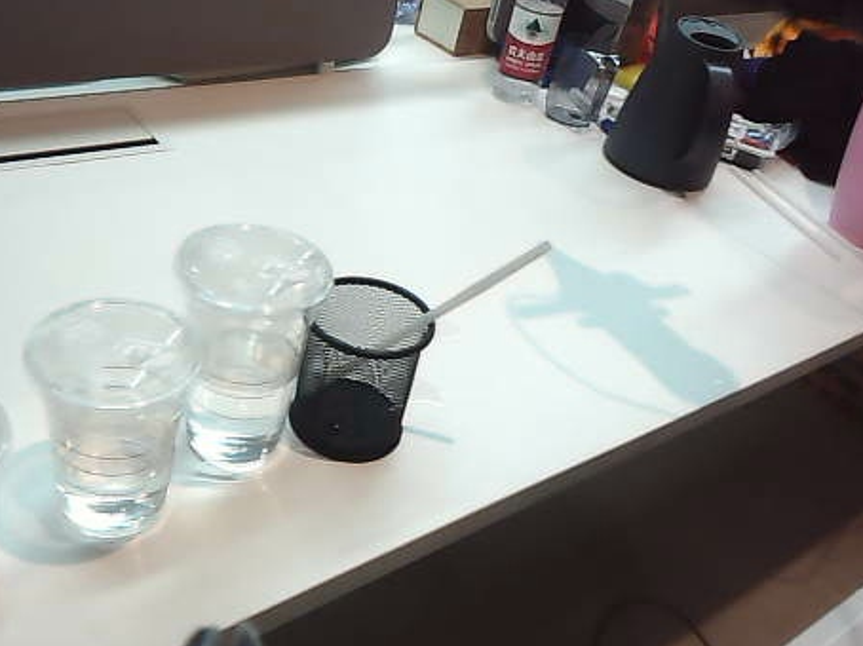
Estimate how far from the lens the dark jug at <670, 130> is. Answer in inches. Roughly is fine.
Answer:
41
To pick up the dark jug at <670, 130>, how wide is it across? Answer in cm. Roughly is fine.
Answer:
12
